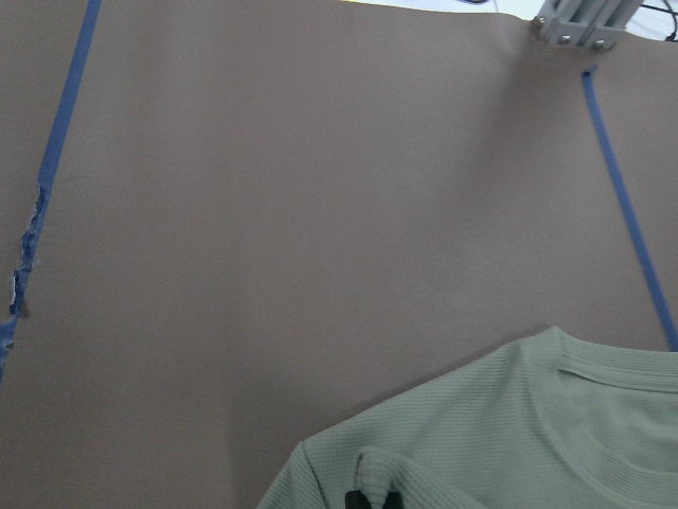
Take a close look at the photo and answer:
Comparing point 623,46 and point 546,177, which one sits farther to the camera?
point 623,46

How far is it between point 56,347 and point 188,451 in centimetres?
9.0

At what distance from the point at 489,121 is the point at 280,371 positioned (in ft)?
0.813

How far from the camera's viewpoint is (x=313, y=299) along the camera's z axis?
0.294 metres

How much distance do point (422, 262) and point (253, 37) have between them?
0.220m

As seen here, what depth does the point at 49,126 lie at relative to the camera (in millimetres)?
320

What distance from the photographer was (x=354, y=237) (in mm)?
316

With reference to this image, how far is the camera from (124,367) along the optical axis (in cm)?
26.3

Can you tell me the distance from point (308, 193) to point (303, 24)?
0.525ft

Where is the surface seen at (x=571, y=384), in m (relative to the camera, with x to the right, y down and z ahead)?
(0.138, 0.076, 0.293)

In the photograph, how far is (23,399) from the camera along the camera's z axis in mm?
249

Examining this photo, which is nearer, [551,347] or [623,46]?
[551,347]

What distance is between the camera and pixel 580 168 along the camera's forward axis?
37.1cm

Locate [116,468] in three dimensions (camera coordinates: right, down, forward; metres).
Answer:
(-0.110, 0.103, 0.241)

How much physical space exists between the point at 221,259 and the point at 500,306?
176 millimetres

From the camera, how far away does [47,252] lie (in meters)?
0.283

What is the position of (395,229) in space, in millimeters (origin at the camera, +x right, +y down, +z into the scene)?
(37, -18, 323)

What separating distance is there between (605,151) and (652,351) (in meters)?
0.161

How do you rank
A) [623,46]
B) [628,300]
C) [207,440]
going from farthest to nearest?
[623,46]
[628,300]
[207,440]

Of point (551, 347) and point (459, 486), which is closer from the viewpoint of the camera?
point (459, 486)

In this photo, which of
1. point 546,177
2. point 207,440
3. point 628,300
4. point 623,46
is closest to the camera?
point 207,440

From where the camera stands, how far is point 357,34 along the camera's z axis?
400 millimetres

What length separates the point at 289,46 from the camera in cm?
38.3
